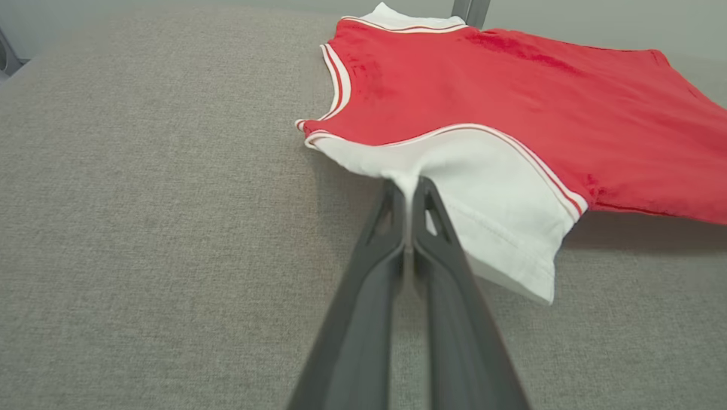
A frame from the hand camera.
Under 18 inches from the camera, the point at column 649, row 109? Yes.
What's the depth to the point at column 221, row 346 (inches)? Around 8.1 inches.
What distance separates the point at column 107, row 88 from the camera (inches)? Around 12.6 inches.
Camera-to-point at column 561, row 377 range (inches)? Around 8.0 inches.
